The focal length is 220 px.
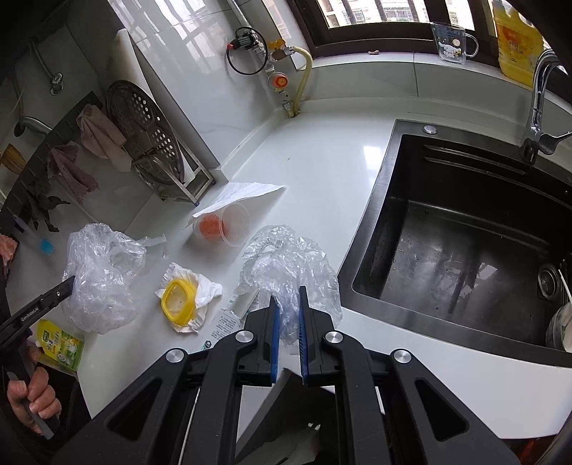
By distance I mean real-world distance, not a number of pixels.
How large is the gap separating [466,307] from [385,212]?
280 mm

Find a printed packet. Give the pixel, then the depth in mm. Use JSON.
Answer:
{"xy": [229, 322], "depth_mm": 286}

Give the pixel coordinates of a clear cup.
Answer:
(229, 225)

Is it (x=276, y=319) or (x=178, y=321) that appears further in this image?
(x=178, y=321)

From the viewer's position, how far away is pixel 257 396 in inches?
8.46

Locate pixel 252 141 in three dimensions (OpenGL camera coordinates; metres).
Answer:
(-0.089, 0.264, -0.518)

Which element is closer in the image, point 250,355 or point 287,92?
point 250,355

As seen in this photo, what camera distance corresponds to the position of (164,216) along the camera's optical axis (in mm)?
541

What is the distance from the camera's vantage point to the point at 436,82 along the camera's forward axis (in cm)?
30.8

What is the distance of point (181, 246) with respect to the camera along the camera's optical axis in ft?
1.41

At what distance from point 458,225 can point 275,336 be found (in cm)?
55.3

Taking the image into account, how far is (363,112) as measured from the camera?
0.47 m

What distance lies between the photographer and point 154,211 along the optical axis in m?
0.59

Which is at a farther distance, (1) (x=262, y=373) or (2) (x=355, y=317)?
(2) (x=355, y=317)

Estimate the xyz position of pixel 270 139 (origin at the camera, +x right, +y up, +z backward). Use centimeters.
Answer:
(-4.5, 28.0, -54.4)

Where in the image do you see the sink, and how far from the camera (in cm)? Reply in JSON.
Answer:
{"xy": [465, 229], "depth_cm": 41.1}

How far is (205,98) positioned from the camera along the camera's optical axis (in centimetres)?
38.2

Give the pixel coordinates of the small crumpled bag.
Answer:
(290, 265)

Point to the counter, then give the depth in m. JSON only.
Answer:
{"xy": [322, 157], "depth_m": 0.415}

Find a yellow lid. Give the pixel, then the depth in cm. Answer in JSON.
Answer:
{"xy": [178, 300], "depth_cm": 32.0}

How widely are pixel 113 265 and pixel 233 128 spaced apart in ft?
1.38

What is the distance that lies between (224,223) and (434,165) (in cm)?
45.8

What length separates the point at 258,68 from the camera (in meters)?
0.44
